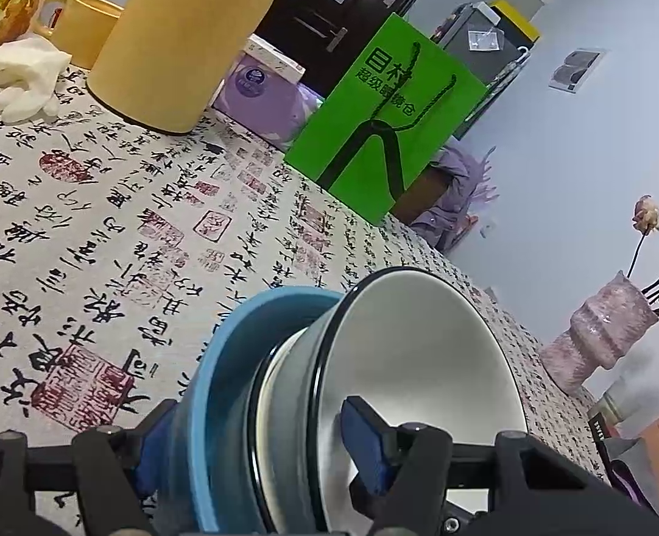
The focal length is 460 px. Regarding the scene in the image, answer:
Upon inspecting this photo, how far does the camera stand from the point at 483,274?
6.448 ft

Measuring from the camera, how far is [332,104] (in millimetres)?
624

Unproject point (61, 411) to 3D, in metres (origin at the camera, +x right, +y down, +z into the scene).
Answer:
(-0.118, 0.064, 0.170)

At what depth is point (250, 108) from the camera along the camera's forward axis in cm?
64.7

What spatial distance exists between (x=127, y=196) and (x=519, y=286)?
1660 mm

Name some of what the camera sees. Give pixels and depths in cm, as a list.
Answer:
- vase (602, 330): 74.3 cm
- jug (182, 19): 38.5 cm

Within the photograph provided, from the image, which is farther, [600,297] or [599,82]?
[599,82]

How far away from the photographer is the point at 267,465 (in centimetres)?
10.8

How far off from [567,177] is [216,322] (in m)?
1.941

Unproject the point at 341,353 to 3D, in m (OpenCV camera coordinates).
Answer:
(0.005, 0.031, 0.164)

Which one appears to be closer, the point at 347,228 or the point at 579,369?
the point at 347,228

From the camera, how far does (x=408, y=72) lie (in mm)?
599

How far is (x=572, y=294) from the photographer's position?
4.693ft

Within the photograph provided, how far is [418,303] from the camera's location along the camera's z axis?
162 millimetres

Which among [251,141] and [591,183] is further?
[591,183]

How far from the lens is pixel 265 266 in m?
0.390

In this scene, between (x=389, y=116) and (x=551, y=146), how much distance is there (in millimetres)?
1784

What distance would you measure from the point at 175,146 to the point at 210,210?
11.3 cm
